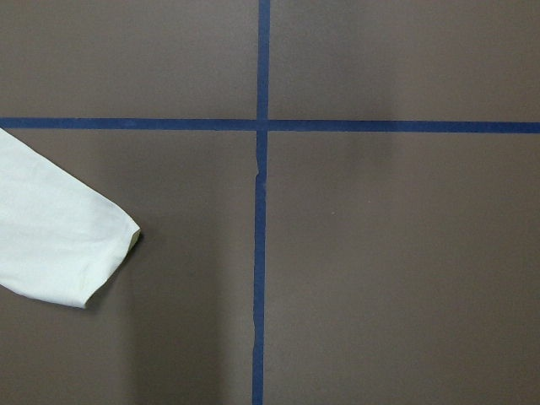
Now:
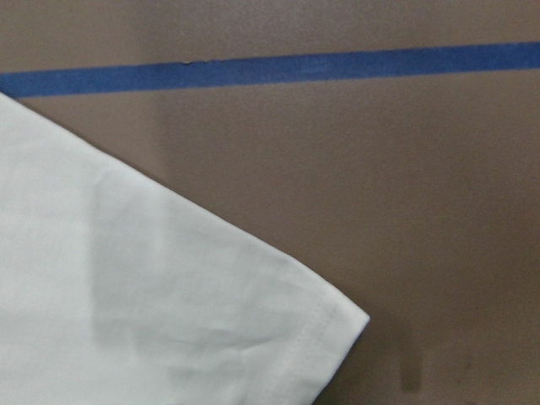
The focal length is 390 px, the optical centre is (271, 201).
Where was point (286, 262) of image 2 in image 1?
[112, 205]
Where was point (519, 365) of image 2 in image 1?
[212, 258]
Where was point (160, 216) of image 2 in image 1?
[60, 182]
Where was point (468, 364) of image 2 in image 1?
[190, 256]
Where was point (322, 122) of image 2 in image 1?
[131, 146]
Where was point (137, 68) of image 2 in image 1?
[54, 119]
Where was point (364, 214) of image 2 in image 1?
[147, 187]
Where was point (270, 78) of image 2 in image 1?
[110, 126]
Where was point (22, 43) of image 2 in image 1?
[7, 105]
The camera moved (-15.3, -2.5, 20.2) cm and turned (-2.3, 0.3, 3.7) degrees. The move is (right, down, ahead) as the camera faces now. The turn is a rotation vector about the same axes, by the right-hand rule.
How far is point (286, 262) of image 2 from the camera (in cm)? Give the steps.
In image 1: (112, 205)
Lens distortion: small
Without the rotation = (112, 205) rotated by (2.3, -0.3, -3.7) degrees = (110, 200)
Disparity in x = 110 - 286 = -176 px
Pixels from centre = 110 - 271 = -161 px
Depth = (focal length × move right - pixels from centre × move ahead) / disparity = (390 × (-15.3) - (-161) × 20.2) / (-176) = (-5967 - (-3252.2)) / (-176) = -2714.8 / (-176) = 15.4 cm
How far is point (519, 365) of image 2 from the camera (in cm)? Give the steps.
In image 1: (212, 258)
Lens distortion: small
Without the rotation = (212, 258) rotated by (2.3, -0.3, -3.7) degrees = (214, 246)
Disparity in x = 214 - 519 = -305 px
Pixels from centre = 214 - 271 = -57 px
Depth = (focal length × move right - pixels from centre × move ahead) / disparity = (390 × (-15.3) - (-57) × 20.2) / (-305) = (-5967 - (-1151.4)) / (-305) = -4815.6 / (-305) = 15.8 cm
